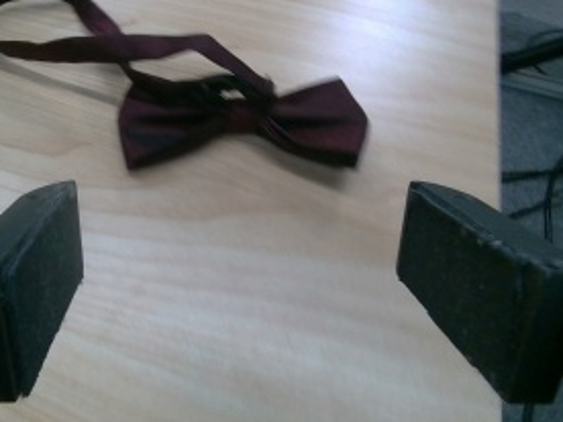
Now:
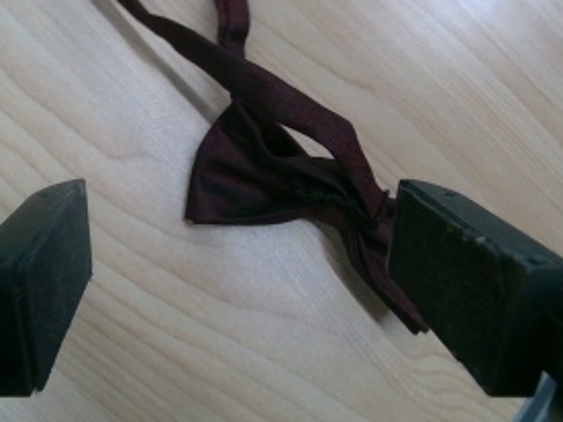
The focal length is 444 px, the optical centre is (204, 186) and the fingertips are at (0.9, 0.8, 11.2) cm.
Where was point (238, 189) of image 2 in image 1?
[160, 133]
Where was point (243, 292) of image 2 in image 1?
[202, 206]
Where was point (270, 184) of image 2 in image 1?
[183, 116]
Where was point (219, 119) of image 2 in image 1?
[126, 97]
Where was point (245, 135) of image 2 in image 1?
[149, 92]
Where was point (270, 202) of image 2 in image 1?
[188, 130]
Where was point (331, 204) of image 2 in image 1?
[233, 106]
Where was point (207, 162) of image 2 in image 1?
[127, 122]
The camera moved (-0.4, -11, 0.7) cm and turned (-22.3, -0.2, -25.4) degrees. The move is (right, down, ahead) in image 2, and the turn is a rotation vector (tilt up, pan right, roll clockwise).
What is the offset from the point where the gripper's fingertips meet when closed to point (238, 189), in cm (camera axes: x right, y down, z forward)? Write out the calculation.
Match in image 1: (160, 133)
Lens distortion: small
With the camera's turn undone = (160, 133) rotated by (22.3, 0.2, 25.4) degrees = (228, -71)
Disparity in y = -71 - 189 = -260 px
Pixels from centre = -71 - 186 = -257 px
Depth = (focal length · move down - pixels from centre · move ahead) / disparity = (444 · (-11) - (-257) · 0.7) / (-260) = (-4884 - (-179.9)) / (-260) = -4704.1 / (-260) = 18.1 cm
Right of the camera = (x - centre x) · depth / focal length = (238 - 204) · 18.1 / 444 = 1.4 cm
Down from the camera = (y - centre y) · depth / focal length = (189 - 186) · 18.1 / 444 = 0.1 cm
Offset = (right, down, depth) - fingertips = (1.4, 0.1, 18.1) - (0.9, 0.8, 11.2) = (0.5, -0.7, 6.9) cm
Between the fingers? no
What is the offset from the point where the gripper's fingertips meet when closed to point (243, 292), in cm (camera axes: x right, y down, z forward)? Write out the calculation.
Match in image 1: (202, 206)
Lens distortion: small
With the camera's turn undone = (202, 206) rotated by (22.3, 0.2, 25.4) degrees = (234, 30)
Disparity in y = 30 - 292 = -262 px
Pixels from centre = 30 - 186 = -156 px
Depth = (focal length · move down - pixels from centre · move ahead) / disparity = (444 · (-11) - (-156) · 0.7) / (-262) = (-4884 - (-109.2)) / (-262) = -4774.8 / (-262) = 18.2 cm
Right of the camera = (x - centre x) · depth / focal length = (243 - 204) · 18.2 / 444 = 1.6 cm
Down from the camera = (y - centre y) · depth / focal length = (292 - 186) · 18.2 / 444 = 4.3 cm
Offset = (right, down, depth) - fingertips = (1.6, 4.3, 18.2) - (0.9, 0.8, 11.2) = (0.7, 3.5, 7.0) cm
Between the fingers? no
